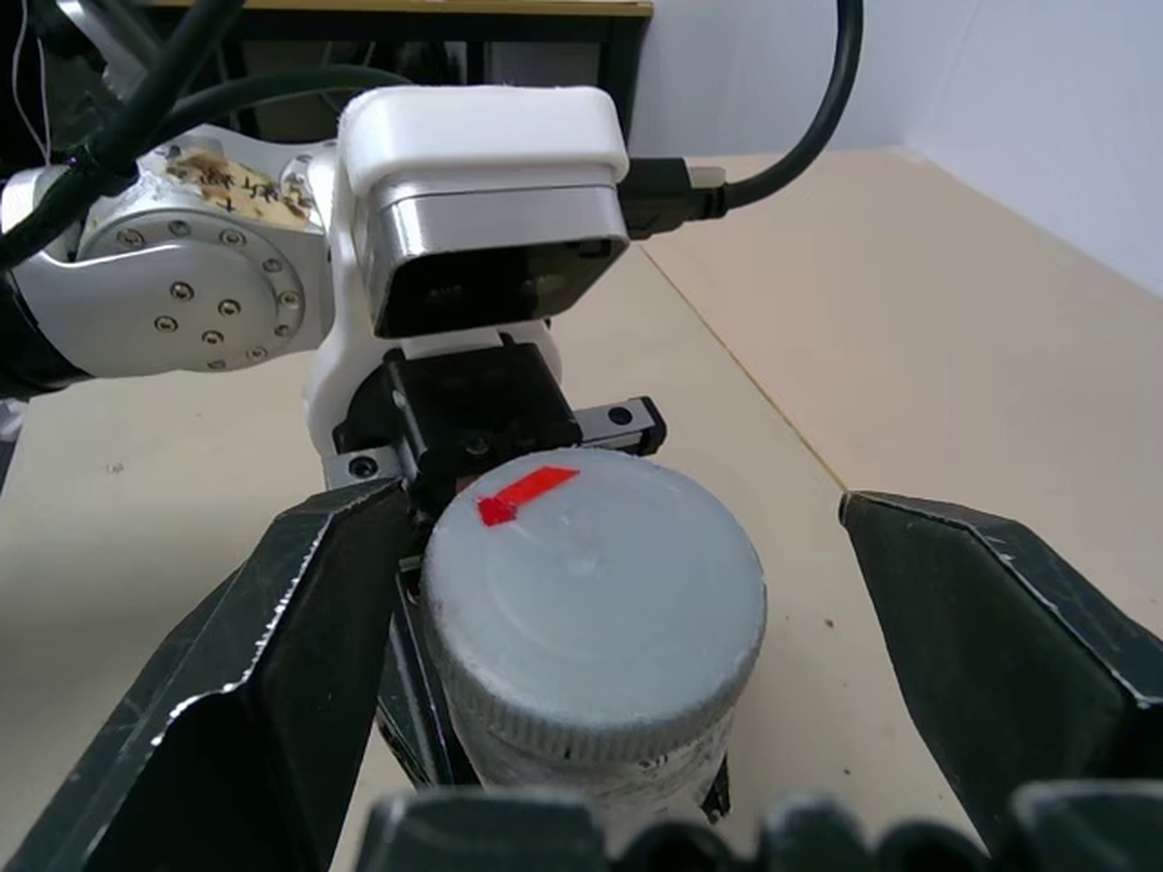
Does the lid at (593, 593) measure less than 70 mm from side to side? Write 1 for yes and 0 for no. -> 1
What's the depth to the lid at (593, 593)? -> Approximately 93 mm
